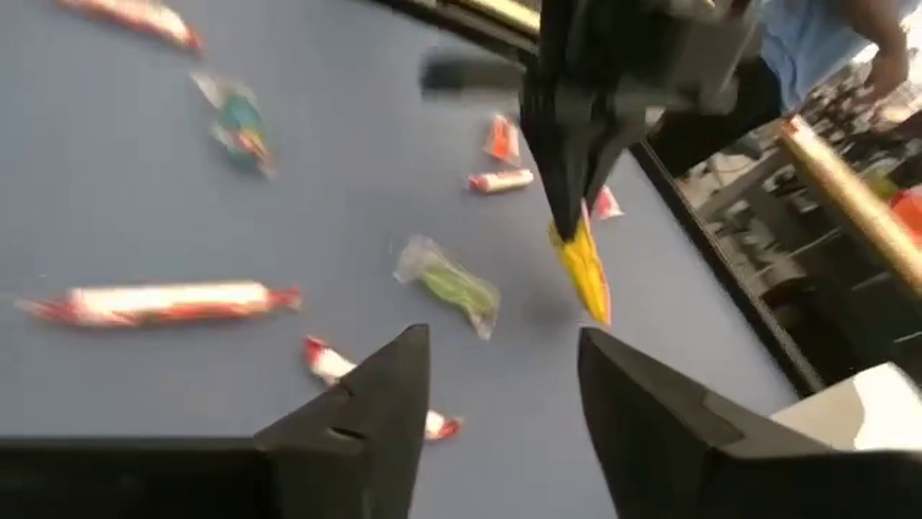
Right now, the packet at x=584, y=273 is eighteen centimetres from the gripper tips.
